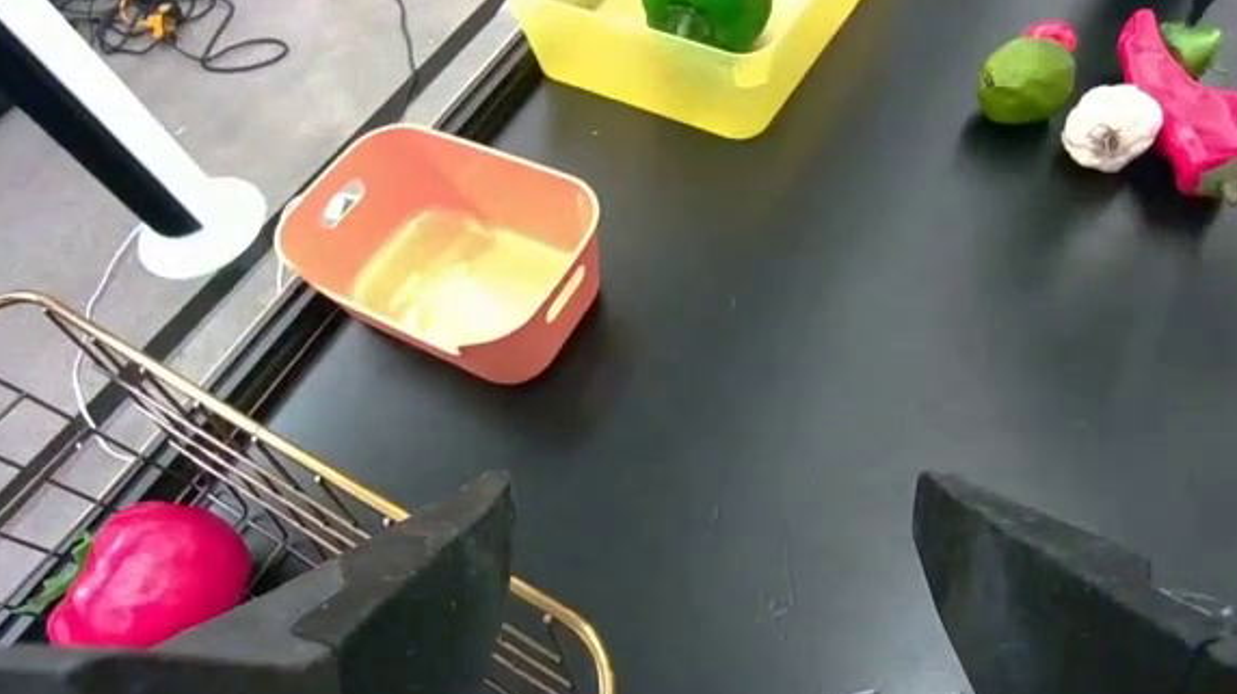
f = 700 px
Shove the lemon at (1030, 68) toward the green pepper at (684, 16): does it go left or right in this picture?
=> Left
In pixel coordinates, is x of the green pepper at (684, 16) minus x of the lemon negative or positive?
=> Negative
